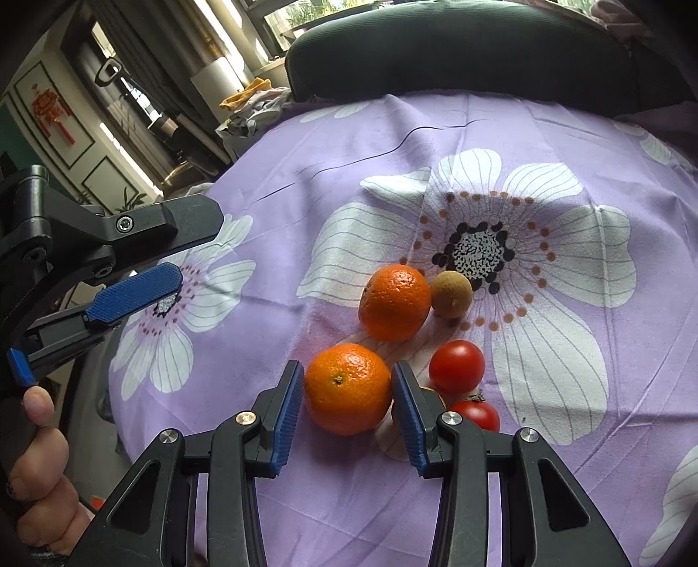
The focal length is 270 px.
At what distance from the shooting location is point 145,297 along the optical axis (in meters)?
0.113

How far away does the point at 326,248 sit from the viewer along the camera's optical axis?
0.178 meters

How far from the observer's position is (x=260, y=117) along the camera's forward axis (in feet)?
1.587

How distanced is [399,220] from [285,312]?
0.100 metres

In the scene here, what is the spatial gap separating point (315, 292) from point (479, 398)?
0.355 ft

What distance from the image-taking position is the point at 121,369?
0.241 metres

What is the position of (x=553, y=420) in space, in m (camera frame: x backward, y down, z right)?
(-0.098, 0.062, 0.106)

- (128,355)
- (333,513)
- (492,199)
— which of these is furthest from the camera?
(128,355)

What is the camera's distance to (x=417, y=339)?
0.153m

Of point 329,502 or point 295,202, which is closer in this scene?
point 329,502

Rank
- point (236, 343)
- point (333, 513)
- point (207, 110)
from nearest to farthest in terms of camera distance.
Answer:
1. point (333, 513)
2. point (236, 343)
3. point (207, 110)

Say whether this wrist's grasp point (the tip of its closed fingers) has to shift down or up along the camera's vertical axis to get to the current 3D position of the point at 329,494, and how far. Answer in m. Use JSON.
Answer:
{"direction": "down", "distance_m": 0.065}

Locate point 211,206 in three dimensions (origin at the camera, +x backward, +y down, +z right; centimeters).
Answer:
(-8.5, -3.4, -5.0)

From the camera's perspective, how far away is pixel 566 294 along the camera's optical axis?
0.123 metres

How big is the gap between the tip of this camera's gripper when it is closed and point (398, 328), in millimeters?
33

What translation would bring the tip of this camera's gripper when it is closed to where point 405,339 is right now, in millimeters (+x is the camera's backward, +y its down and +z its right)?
(-12, -15, 30)

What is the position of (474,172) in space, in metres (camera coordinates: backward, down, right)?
(-0.177, -0.100, 0.099)

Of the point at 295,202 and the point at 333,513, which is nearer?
the point at 333,513

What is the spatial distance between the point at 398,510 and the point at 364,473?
0.091 ft

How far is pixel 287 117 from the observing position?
0.488 m

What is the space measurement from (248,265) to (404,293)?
0.165 metres

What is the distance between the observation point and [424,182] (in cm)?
18.7

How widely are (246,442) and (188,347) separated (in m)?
0.184

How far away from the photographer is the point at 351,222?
184 mm

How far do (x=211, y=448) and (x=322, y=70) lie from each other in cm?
63.6

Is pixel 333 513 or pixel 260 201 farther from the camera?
pixel 260 201

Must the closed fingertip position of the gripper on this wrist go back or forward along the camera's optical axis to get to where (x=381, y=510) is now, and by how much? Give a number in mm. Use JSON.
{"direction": "back", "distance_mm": 26}
